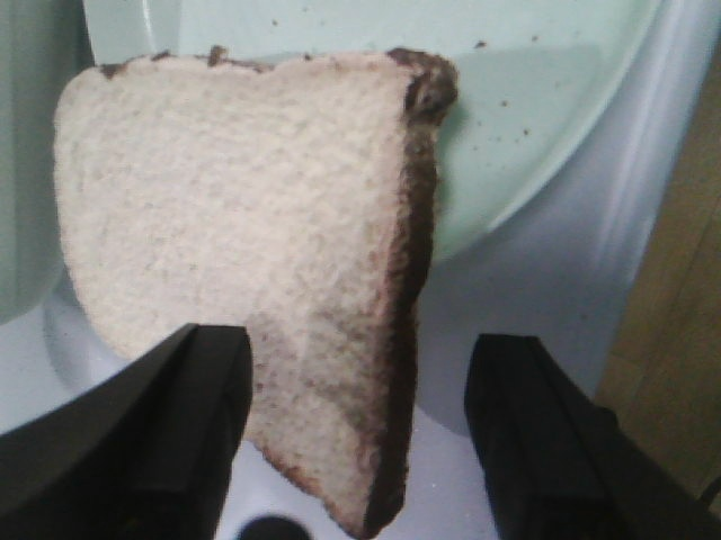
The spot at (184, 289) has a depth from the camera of 0.16 m.
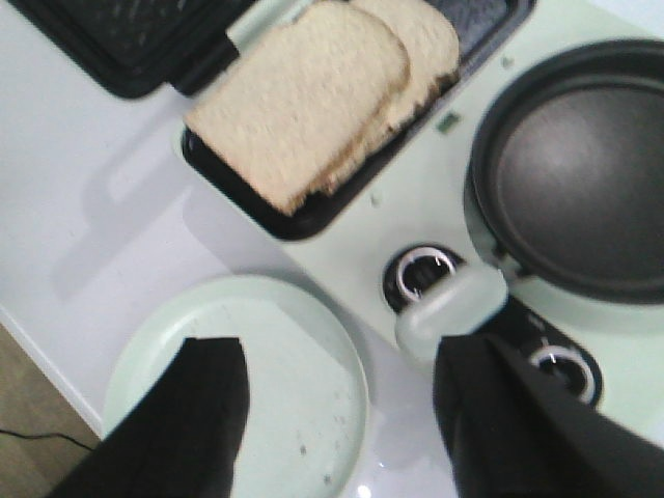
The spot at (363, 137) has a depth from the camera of 0.32 m.
